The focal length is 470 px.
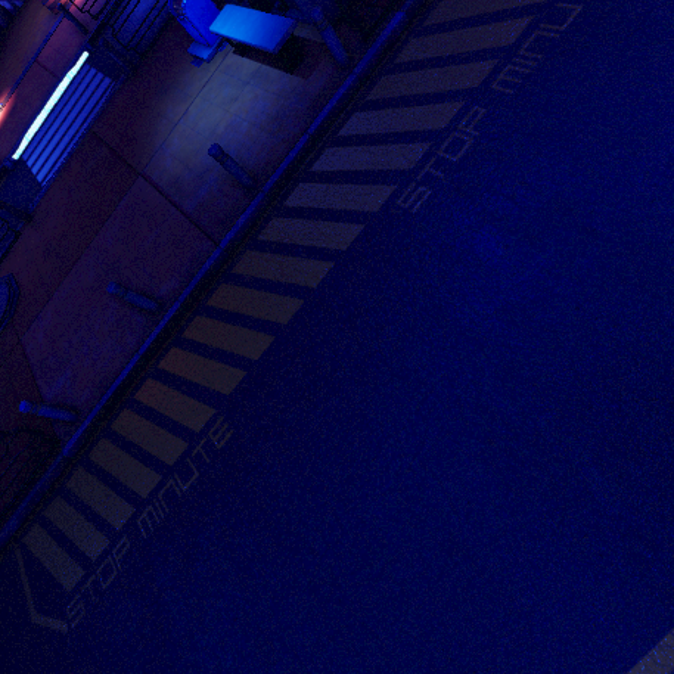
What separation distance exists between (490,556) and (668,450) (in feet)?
6.39

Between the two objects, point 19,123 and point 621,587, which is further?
point 19,123

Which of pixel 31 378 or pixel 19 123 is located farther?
pixel 19 123

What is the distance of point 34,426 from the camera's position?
929 centimetres

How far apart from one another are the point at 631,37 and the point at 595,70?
0.51 metres

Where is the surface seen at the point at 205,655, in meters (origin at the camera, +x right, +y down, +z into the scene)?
(-1.77, 4.23, 6.11)

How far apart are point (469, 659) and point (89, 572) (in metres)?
6.14

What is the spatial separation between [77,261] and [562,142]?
10.00 metres

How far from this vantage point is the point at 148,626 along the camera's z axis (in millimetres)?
6661

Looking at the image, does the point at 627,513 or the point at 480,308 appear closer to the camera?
the point at 627,513

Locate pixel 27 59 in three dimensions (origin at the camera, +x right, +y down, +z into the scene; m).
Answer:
(-12.32, -11.01, 17.51)

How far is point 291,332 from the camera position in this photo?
7.21m

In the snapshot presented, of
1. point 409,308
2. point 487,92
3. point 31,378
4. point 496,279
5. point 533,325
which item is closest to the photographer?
point 533,325

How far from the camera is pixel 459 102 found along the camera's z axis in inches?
282

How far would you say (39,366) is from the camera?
9955 mm

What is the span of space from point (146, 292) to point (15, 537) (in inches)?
218

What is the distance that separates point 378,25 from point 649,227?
5.65 m

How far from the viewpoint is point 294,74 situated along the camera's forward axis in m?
8.94

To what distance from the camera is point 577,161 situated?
6.05 metres

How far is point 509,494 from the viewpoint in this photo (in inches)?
204

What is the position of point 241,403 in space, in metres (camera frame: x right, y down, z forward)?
(-1.52, 1.03, 7.21)

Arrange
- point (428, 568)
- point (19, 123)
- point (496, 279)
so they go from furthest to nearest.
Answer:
point (19, 123) → point (496, 279) → point (428, 568)

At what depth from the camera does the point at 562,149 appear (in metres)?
6.19
